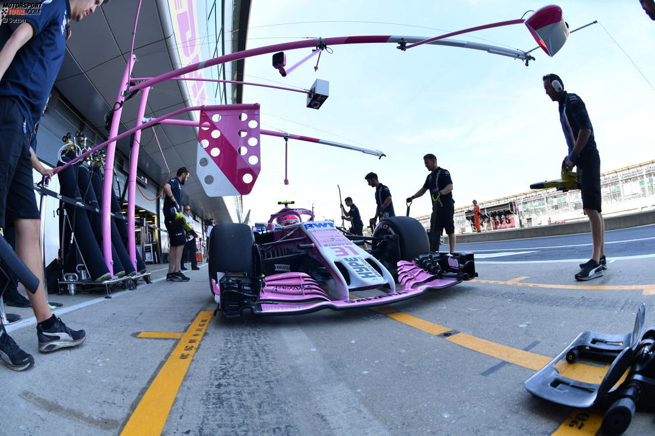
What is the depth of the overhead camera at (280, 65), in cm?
505.9
